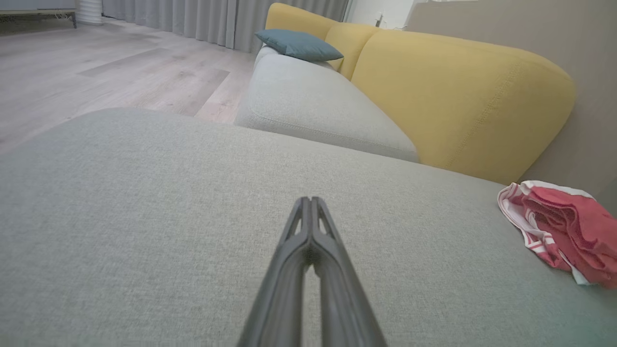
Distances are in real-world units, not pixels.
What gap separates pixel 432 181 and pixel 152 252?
0.44 meters

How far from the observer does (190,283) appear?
0.581 ft

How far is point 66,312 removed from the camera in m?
0.14

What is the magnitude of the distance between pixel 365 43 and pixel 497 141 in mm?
1194

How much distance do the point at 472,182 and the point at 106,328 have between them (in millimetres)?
611

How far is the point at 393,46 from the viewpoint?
1.13 m

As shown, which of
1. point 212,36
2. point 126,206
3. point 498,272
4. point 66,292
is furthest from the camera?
point 212,36

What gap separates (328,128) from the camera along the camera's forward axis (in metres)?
0.65

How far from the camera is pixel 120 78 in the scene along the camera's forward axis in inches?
54.47

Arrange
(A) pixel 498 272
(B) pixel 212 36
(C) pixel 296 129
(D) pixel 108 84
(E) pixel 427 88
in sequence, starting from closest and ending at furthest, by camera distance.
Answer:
(A) pixel 498 272, (C) pixel 296 129, (E) pixel 427 88, (D) pixel 108 84, (B) pixel 212 36

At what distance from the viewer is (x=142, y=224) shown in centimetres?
20.4

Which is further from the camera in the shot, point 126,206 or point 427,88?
point 427,88

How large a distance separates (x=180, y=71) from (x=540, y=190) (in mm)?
2163

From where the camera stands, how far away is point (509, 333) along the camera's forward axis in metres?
0.22

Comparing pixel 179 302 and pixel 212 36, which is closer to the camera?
pixel 179 302

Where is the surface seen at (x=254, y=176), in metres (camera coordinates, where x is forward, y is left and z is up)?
(0.301, 0.068, 0.009)

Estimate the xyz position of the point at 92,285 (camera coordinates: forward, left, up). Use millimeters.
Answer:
(158, 151, -71)

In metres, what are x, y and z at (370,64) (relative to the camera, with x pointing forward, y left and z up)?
(1.326, -0.355, 0.676)

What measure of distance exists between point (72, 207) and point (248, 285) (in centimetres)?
17.3

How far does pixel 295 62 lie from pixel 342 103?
2.074ft

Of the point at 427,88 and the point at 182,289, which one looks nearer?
the point at 182,289

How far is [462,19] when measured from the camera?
1.13m

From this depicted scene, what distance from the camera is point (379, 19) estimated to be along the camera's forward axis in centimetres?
207.9
